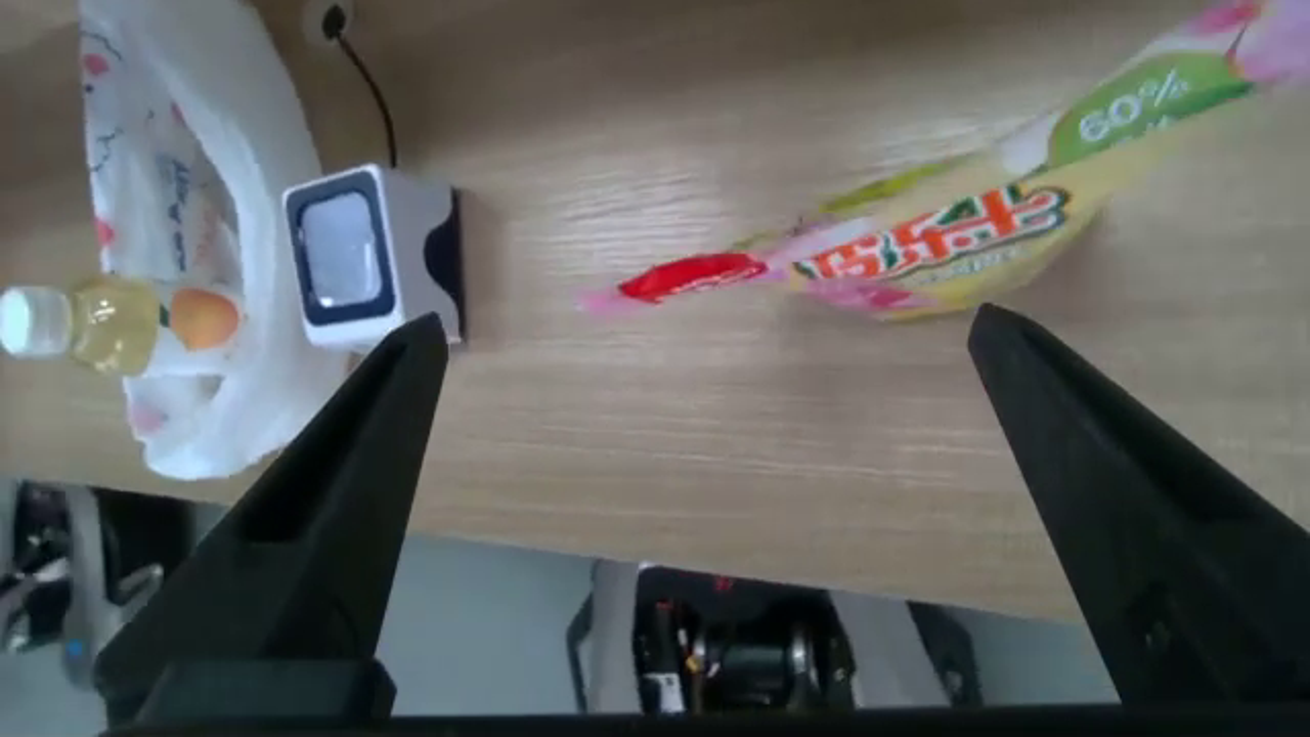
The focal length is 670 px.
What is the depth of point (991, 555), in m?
0.324
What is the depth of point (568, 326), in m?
0.422
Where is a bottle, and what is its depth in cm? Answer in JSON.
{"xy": [134, 326], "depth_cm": 40.9}
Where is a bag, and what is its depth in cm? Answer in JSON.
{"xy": [226, 119], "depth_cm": 46.2}
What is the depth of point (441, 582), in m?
1.404
